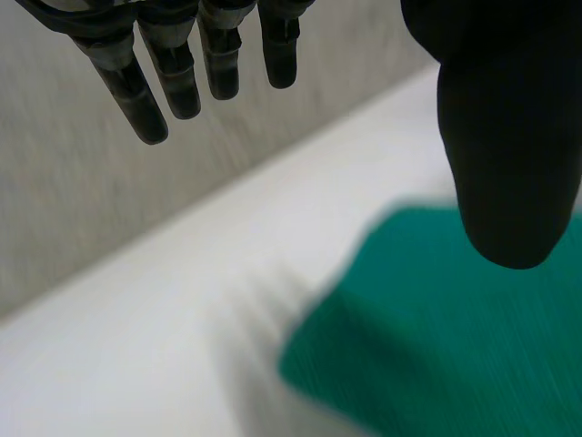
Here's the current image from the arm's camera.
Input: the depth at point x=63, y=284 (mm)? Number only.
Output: 615
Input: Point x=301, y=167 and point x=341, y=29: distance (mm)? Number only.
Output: 314
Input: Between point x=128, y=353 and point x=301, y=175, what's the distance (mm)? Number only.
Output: 358
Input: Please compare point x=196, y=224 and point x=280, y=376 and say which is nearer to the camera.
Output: point x=280, y=376
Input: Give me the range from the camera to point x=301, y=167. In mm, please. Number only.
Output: 618
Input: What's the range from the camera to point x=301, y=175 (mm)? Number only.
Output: 586
